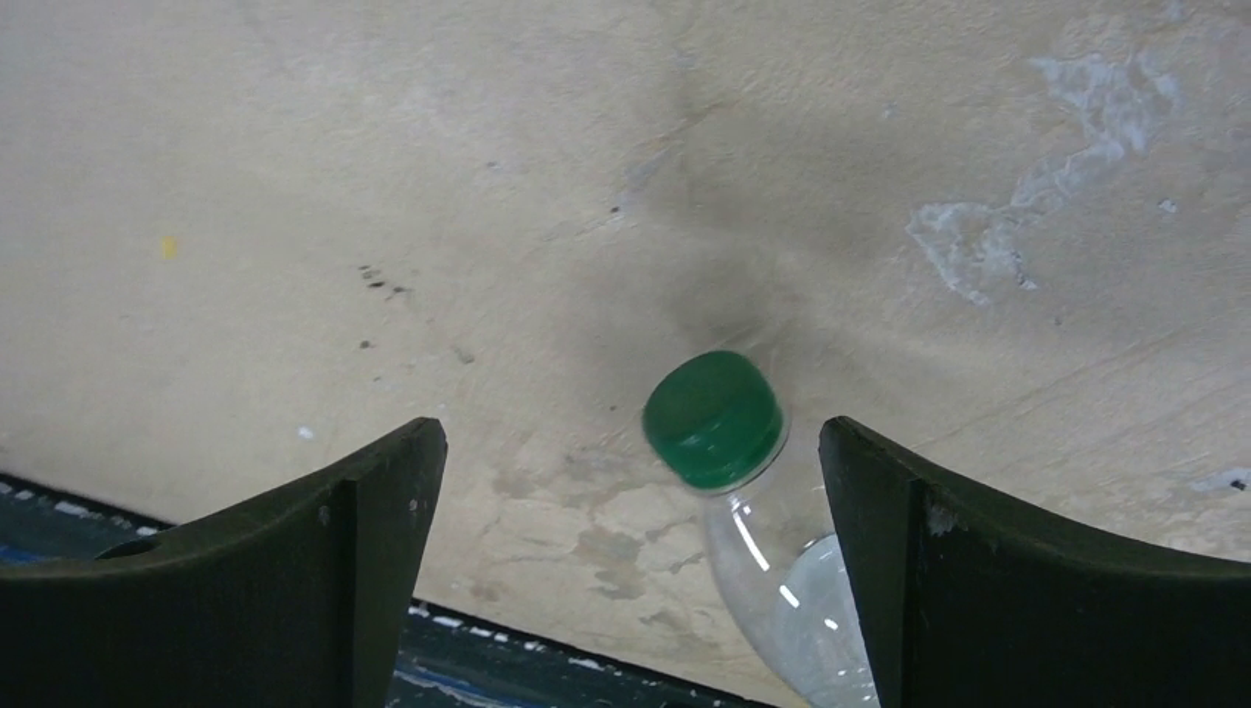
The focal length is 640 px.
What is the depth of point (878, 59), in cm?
13.0
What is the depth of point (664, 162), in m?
0.15
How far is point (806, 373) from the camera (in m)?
0.18
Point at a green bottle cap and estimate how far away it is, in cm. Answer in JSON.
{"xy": [714, 421], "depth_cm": 14.3}
